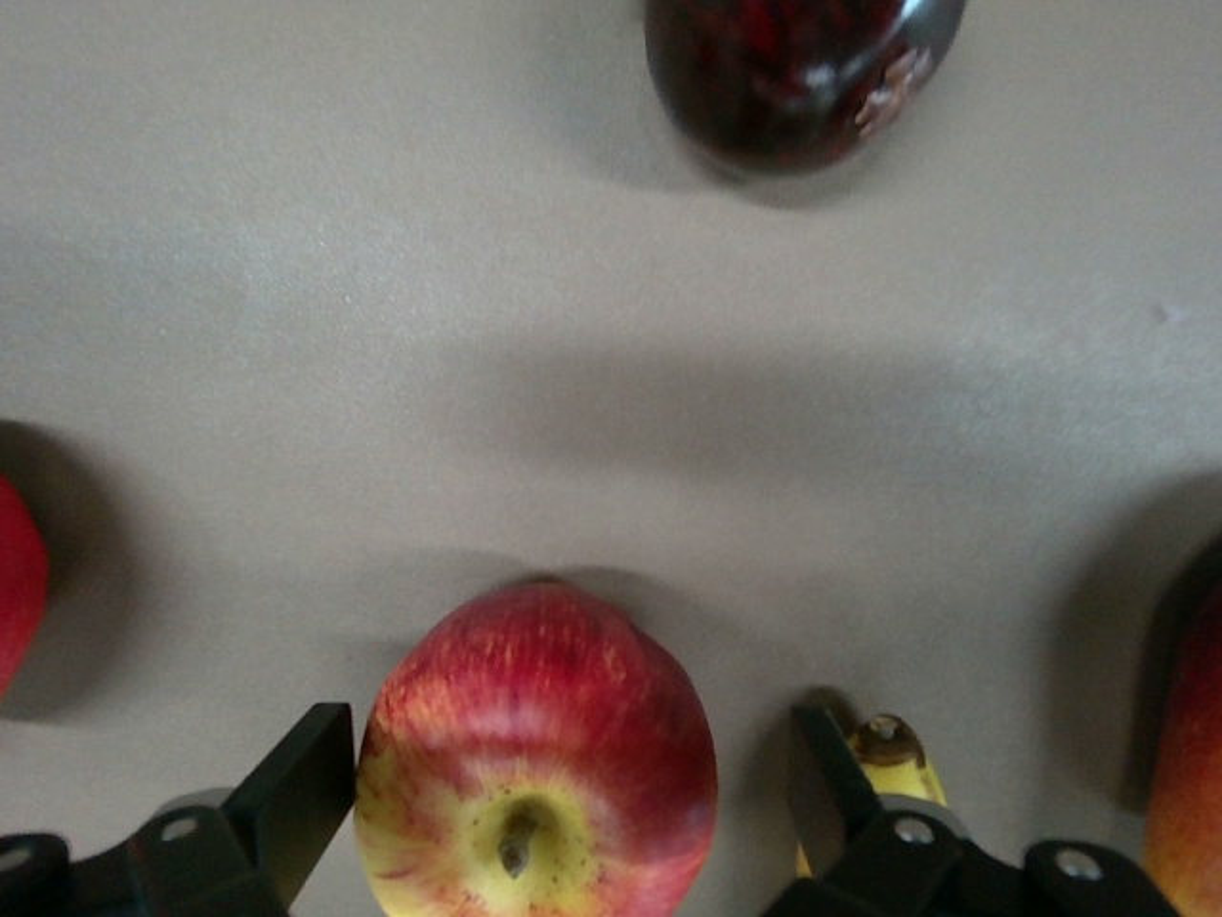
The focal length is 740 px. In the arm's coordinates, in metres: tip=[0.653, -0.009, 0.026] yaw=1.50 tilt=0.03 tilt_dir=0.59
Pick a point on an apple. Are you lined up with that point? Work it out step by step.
Apple: at (539, 755)
Going straight down, the gripper lands at: (570, 746)
Error right in the picture ≈ -0.004 m
Error up in the picture ≈ 0.016 m
Picture right, in the arm's axes = (cos(yaw), sin(yaw)) = (cos(1.50), sin(1.50)) = (0.071, 0.997)
Picture up, in the arm's axes = (-sin(yaw), cos(yaw)) = (-0.997, 0.071)
Move = error right × picture right + error up × picture up = -0.004 × (0.071, 0.997) + 0.016 × (-0.997, 0.071) = (-0.016, -0.003) m
New position = tip + move = (0.653, -0.009) + (-0.016, -0.003) = (0.637, -0.012) m
Length of the move = √((-0.016)² + (-0.003)²) = 0.016 m
Lined up (within 0.02 m)? 0.016 < 0.02, so yes
